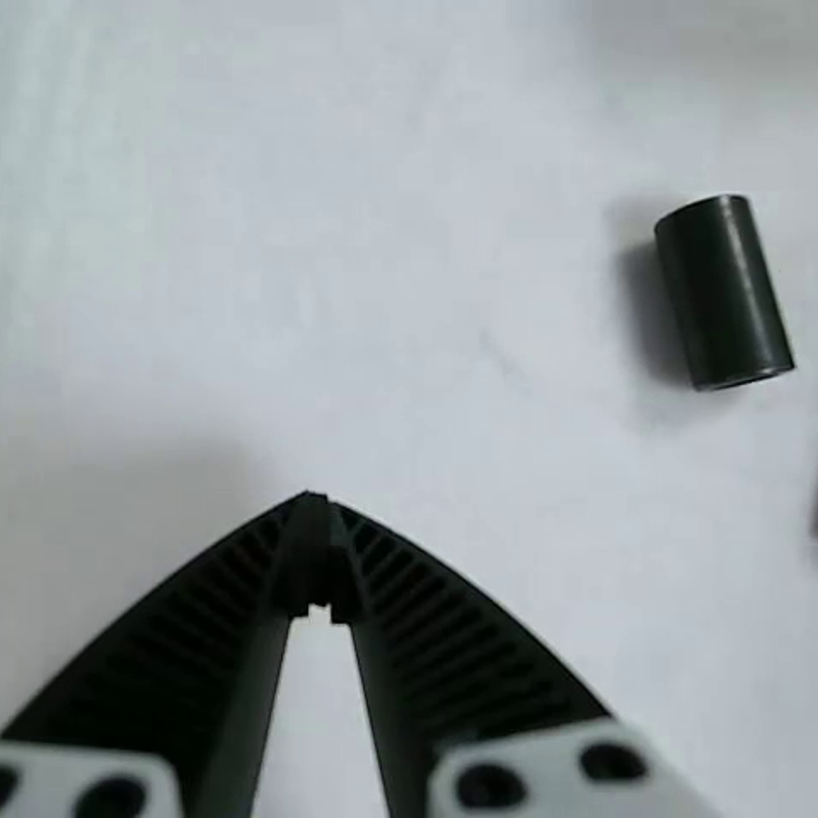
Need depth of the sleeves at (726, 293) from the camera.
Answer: Approximately 14.4 cm.
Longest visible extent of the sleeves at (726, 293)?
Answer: Roughly 3.5 cm at its longest.
